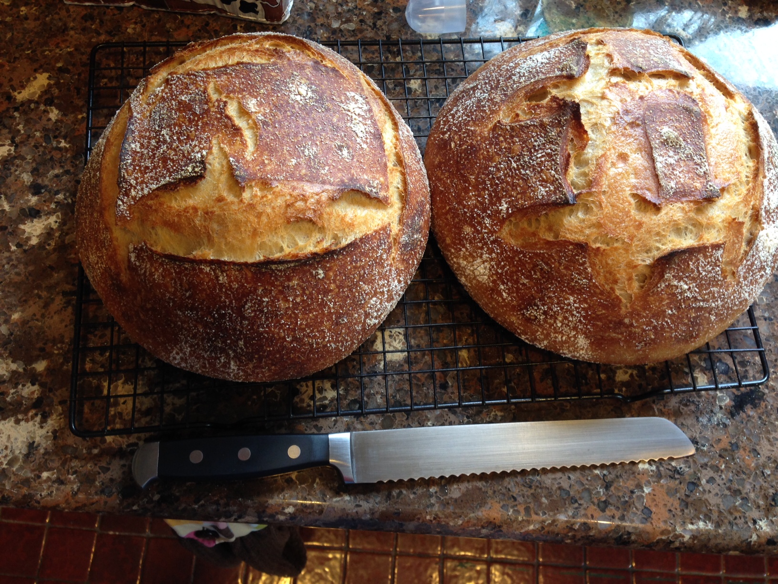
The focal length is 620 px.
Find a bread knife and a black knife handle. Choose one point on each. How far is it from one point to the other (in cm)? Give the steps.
Bread knife: at (416, 453), depth ≈ 37.0 cm
Black knife handle: at (240, 455), depth ≈ 35.8 cm
Difference in the image plane ≈ 10.2 cm
Depth difference = 37.0 - 35.8 = 1.2 cm
Total distance = sqrt(difference in the image plane^2 + depth difference^2) = sqrt(10.2^2 + 1.2^2) = 10.3 cm
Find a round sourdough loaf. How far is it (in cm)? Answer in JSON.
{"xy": [253, 208], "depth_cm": 32.5}
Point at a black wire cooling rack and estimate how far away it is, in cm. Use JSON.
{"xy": [411, 332], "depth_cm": 41.0}
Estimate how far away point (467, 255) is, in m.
0.377
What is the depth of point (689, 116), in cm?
35.5
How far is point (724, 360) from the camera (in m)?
0.415
